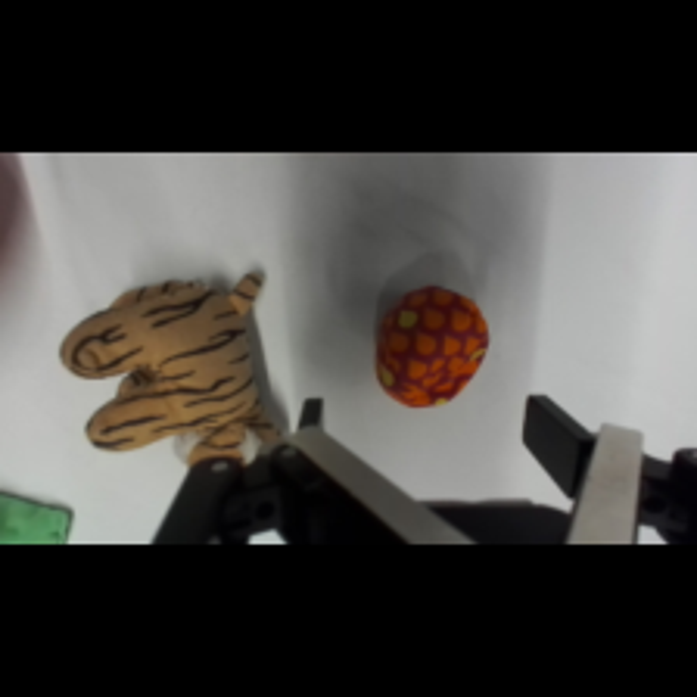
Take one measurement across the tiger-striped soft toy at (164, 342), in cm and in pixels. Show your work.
Real size ≈ 7.3 cm
Edge pixels: (158, 288), (175, 433)
Apparent size = √((175 - 158)² + (433 - 288)²) = 146 px
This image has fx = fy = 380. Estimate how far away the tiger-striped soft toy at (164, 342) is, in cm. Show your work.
Depth = focal length · real size / apparent size = 380 · 7.3 / 146 = 19.0 cm
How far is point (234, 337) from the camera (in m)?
0.202
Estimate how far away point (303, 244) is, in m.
0.222
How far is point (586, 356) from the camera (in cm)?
24.6
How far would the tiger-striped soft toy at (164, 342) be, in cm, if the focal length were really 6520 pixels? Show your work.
Depth = focal length · real size / apparent size = 6520 · 7.3 / 146 = 326.0 cm
